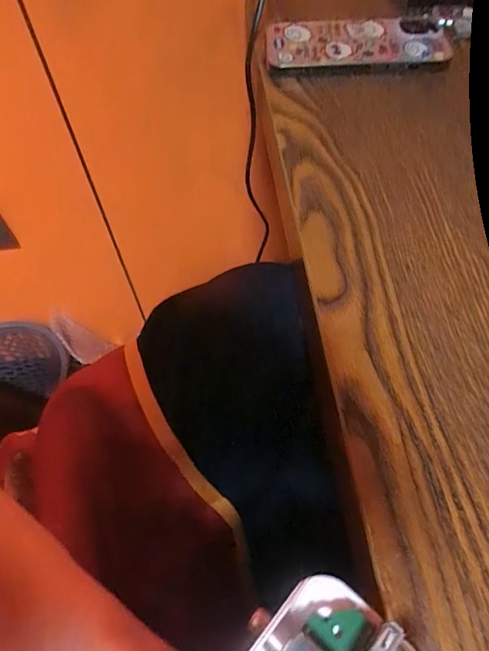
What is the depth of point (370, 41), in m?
0.333
